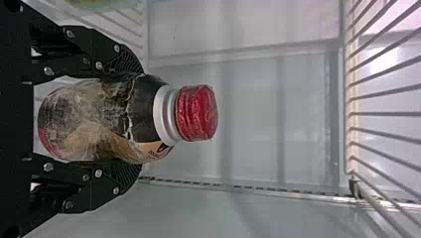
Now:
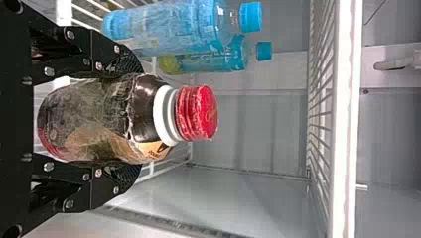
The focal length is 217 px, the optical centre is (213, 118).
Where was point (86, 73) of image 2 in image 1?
on the gripper
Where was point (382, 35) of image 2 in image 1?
out of view
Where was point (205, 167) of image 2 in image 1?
[170, 182]
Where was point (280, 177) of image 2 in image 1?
[302, 196]
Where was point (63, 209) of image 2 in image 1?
on the gripper
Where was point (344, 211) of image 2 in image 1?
out of view
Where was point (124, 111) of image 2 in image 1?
moved
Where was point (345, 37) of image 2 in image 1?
out of view
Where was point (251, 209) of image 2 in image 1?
out of view
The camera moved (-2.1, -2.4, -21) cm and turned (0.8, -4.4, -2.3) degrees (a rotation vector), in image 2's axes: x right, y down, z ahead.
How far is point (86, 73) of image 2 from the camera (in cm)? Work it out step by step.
Match in image 1: it moves with the camera, so can't triangulate
Depth by eye: about 12.6 cm
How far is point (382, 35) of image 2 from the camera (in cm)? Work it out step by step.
Match in image 1: out of view, so can't triangulate
Depth by eye: about 43.1 cm
